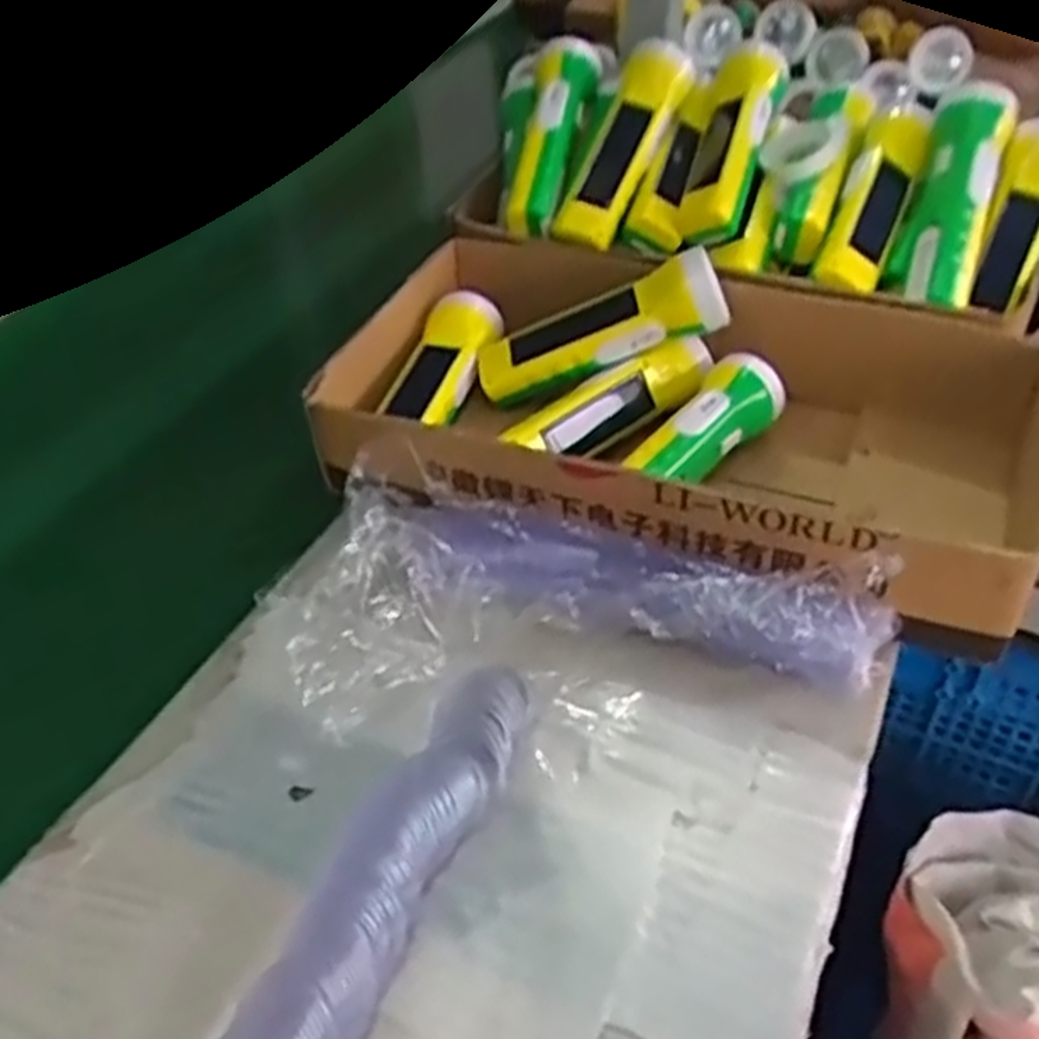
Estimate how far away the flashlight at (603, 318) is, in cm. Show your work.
Opposite edges: (478, 372), (720, 283)
True size ~ 17.0 cm
Size in pixels = sqrt((720 - 478)**2 + (372 - 283)**2) = 258 px
Focal length ~ 1040 px
Distance = focal length * true size / size in pixels = 1040 * 17.0 / 258 = 68.5 cm
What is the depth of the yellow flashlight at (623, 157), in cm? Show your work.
Opposite edges: (674, 43), (572, 242)
True size ~ 16.2 cm
Size in pixels = sqrt((674 - 572)**2 + (242 - 43)**2) = 224 px
Distance = focal length * true size / size in pixels = 1040 * 16.2 / 224 = 75.2 cm
